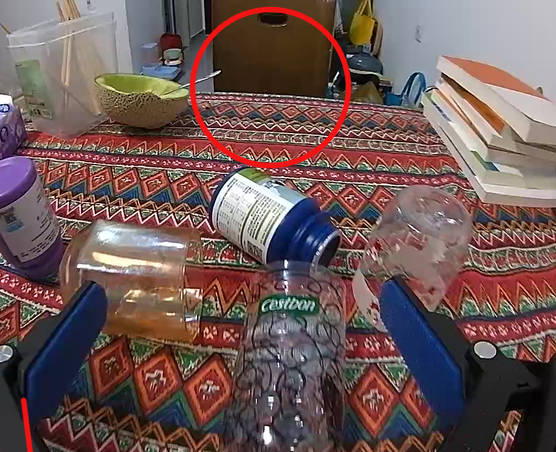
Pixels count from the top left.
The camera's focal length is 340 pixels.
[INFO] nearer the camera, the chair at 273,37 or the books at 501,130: the books
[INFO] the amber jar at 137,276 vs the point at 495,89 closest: the amber jar at 137,276
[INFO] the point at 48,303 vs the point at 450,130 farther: the point at 450,130
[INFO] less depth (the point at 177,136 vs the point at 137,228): the point at 137,228
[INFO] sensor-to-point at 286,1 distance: 33.3 inches
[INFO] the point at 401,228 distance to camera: 7.4 inches
